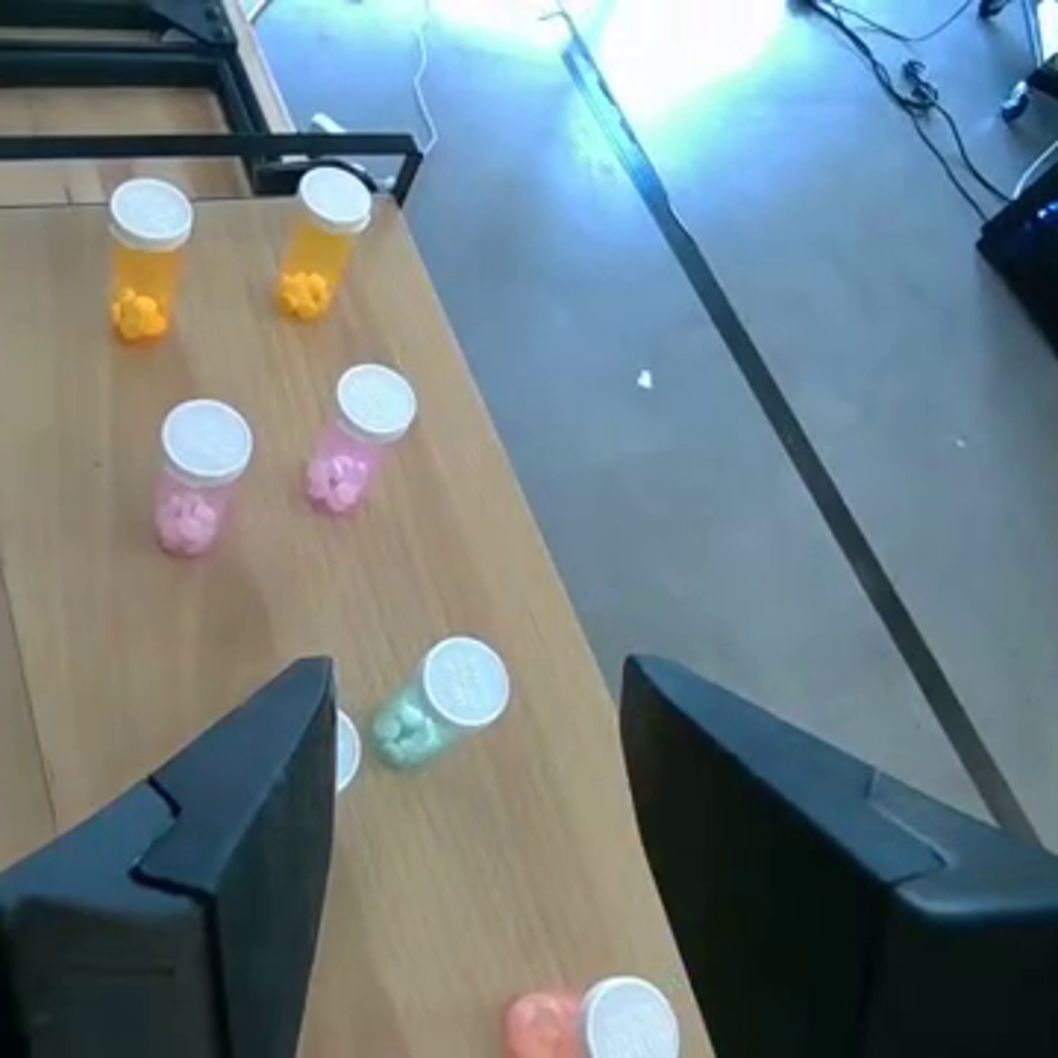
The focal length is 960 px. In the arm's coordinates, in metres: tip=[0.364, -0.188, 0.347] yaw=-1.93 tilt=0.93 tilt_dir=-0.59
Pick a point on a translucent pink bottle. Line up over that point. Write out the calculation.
Translucent pink bottle: pixel (374, 395)
Where the gripper would land: (176, 984)
Offset right in the image ~ 0.022 m
Offset up in the image ~ 0.156 m
Image right, in the arm's axes = (cos(yaw), sin(yaw)) = (cos(-1.93), sin(-1.93)) = (-0.352, -0.936)
Image up, in the arm's axes = (-sin(yaw), cos(yaw)) = (0.936, -0.352)
Move = offset right * image right + offset up * image up = 0.022 * (-0.352, -0.936) + 0.156 * (0.936, -0.352) = (0.138, -0.076) m
Goal = tip + move = (0.364, -0.188) + (0.138, -0.076) = (0.502, -0.264) m
Length of the move = sqrt(0.138**2 + (-0.076)**2) = 0.158 m
Lined up already (within 0.02 m)? 0.158 >= 0.02, so no
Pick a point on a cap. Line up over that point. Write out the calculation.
Cap: pixel (154, 216)
Where the gripper would land: (176, 984)
Offset right in the image ~ -0.056 m
Offset up in the image ~ 0.208 m
Image right, in the arm's axes = (cos(yaw), sin(yaw)) = (cos(-1.93), sin(-1.93)) = (-0.352, -0.936)
Image up, in the arm's axes = (-sin(yaw), cos(yaw)) = (0.936, -0.352)
Move = offset right * image right + offset up * image up = -0.056 * (-0.352, -0.936) + 0.208 * (0.936, -0.352) = (0.214, -0.021) m
Goal = tip + move = (0.364, -0.188) + (0.214, -0.021) = (0.578, -0.209) m
Length of the move = sqrt(0.214**2 + (-0.021)**2) = 0.215 m
Lined up already (within 0.02 m)? 0.215 >= 0.02, so no
